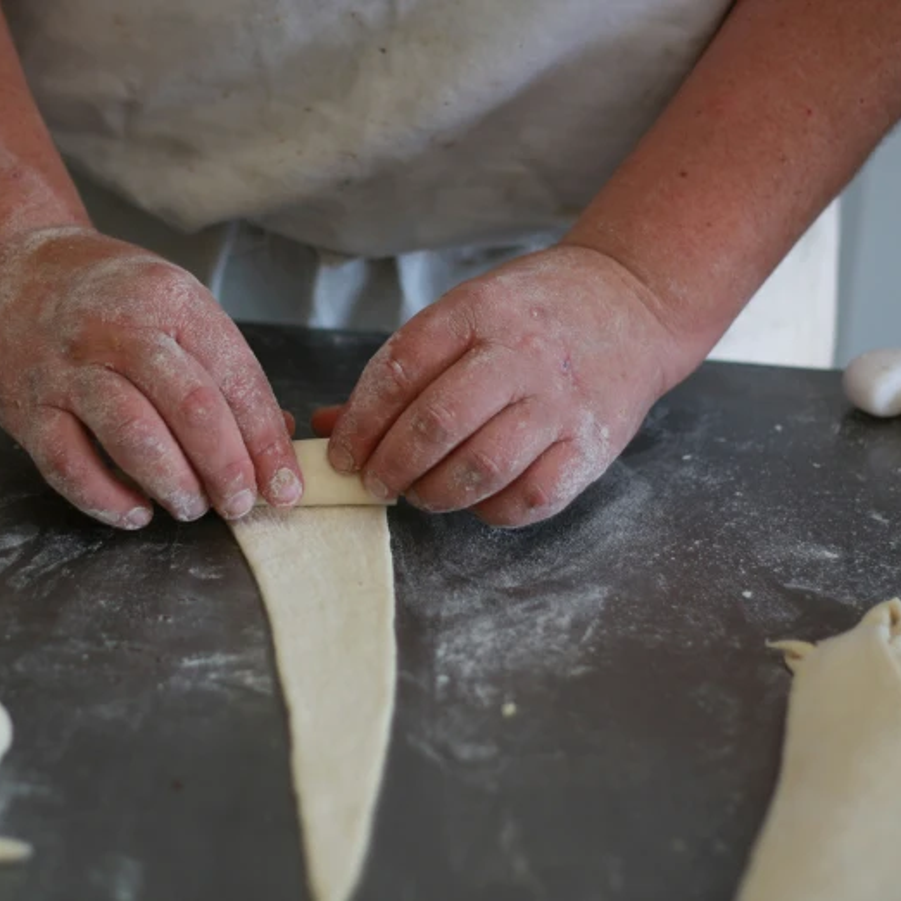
lens-to-rolled dough @ (328, 480) distance (centimeters) = 71
viewer distance to the pale dough @ (330, 667) (centimeters) = 63
farther from camera (the spot at (810, 491) vs the spot at (176, 762)) = spot at (810, 491)
closer to viewer the spot at (855, 503) vs the spot at (503, 767) = spot at (503, 767)
the rolled dough @ (328, 480) ↔ the pale dough @ (330, 667) distance (centimeters) = 10
